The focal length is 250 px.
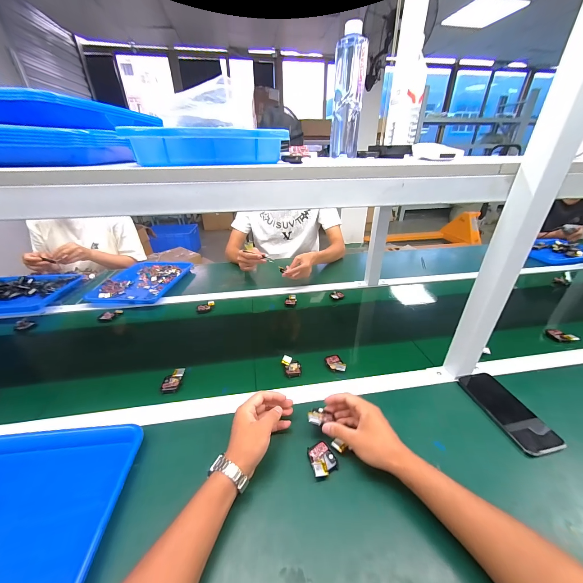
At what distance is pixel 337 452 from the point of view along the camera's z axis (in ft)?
1.323

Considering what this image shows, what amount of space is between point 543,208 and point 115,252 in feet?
4.326

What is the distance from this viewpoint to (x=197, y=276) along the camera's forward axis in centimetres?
101.7

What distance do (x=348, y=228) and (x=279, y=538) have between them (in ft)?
8.704

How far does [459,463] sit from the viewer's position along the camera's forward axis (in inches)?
15.82

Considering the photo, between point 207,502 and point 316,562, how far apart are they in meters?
0.150

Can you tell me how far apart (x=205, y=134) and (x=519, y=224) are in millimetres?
469

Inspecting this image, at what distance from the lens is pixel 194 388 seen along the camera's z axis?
52.6 centimetres

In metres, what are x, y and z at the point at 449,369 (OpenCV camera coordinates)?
(0.340, 0.167, 0.542)

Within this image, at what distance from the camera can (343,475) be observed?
381 millimetres

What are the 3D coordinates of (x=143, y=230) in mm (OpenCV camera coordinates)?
(-1351, -561, 2309)

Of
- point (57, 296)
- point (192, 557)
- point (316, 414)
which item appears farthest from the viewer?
point (57, 296)

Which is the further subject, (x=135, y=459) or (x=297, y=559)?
(x=135, y=459)

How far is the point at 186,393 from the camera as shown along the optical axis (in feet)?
1.695

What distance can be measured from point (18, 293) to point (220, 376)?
77.0cm

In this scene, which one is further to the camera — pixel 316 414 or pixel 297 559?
pixel 316 414

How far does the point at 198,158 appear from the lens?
13.67 inches

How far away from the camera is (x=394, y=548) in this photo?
1.021ft

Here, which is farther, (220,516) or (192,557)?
(220,516)

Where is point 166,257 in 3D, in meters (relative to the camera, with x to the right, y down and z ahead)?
(-1.102, -0.295, 2.221)

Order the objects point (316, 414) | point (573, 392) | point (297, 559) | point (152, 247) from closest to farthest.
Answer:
1. point (297, 559)
2. point (316, 414)
3. point (573, 392)
4. point (152, 247)

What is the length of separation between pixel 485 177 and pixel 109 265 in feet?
3.941

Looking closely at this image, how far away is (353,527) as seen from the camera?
33.0 cm
